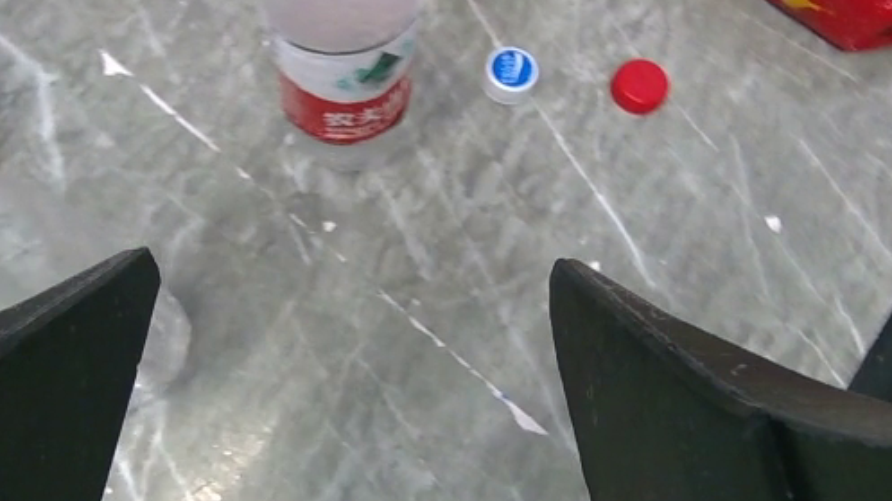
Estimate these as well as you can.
Prompt: Who's closer to the camera, the red label or the red cap at (x=641, y=85)?
Response: the red label

Prompt: Judging by the image, how wide do you think the red cap at (x=641, y=85) is? I need it in centimetres.
Response: about 3.2 cm

Prompt: Based on this photo, what's the distance between the small blue cap at (x=510, y=70) and the red label at (x=331, y=121)? I need it in centimetres.
Response: about 12.8 cm

Prompt: Determine whether the small blue cap at (x=510, y=70) is wider than 1 cm.
Response: yes

